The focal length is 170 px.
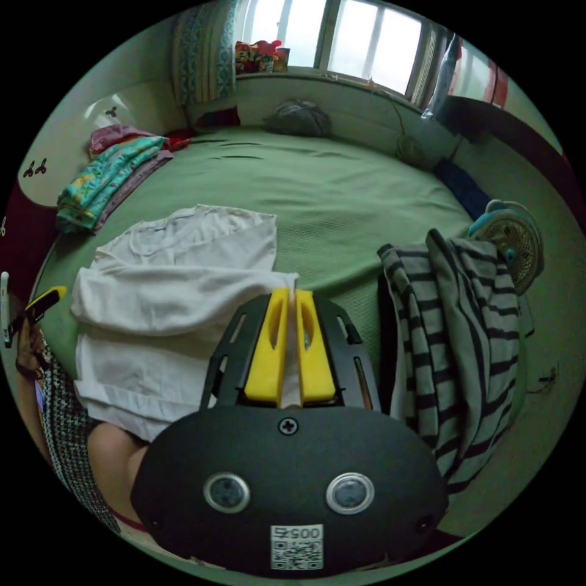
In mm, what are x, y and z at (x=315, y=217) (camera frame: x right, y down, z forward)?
(45, -177, 359)

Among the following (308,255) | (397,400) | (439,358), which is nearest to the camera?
(439,358)

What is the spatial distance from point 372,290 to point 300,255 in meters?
0.146

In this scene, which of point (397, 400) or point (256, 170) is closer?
point (397, 400)

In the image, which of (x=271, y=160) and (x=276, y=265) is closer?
(x=276, y=265)

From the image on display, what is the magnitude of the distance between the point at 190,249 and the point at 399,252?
0.345 metres

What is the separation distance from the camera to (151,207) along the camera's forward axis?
357 millimetres

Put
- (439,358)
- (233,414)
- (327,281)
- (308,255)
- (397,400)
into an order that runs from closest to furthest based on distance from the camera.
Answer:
(233,414)
(439,358)
(397,400)
(327,281)
(308,255)

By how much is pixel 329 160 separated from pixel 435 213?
48.3 centimetres

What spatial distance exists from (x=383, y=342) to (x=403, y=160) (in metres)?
1.293

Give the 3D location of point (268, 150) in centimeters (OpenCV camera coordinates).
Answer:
(-11.7, -63.6, 58.1)

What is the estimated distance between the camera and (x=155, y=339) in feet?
0.712

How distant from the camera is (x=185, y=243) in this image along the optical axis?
0.964ft

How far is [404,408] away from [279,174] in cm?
60.9

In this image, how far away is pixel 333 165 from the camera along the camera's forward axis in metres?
0.561

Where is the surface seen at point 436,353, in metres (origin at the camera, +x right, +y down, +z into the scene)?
(0.122, 0.048, 0.113)

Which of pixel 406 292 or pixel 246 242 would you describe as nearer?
pixel 406 292

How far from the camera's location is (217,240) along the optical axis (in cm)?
30.5

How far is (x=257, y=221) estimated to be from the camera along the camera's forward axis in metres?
0.335

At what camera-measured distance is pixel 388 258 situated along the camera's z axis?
0.183 meters

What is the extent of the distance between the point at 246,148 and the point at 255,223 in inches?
23.58

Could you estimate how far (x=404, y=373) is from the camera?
145 millimetres

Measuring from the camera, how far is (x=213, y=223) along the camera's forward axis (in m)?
0.326
